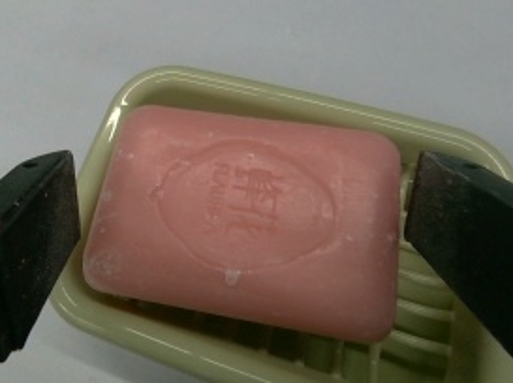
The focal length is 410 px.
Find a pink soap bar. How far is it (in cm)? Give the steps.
Position in the image: (245, 228)
Edge pixels: (100, 199), (397, 241)
Size in the image = sqrt((397 - 100)^2 + (241 - 199)^2) = 300 px
Real size ≈ 7.6 cm
Distance = focal length * real size / size in the image = 410 * 7.6 / 300 = 10.4 cm
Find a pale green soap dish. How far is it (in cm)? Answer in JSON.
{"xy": [438, 348], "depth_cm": 10.9}
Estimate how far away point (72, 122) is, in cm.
16.7
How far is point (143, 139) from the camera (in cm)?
11.2
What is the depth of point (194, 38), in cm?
17.8
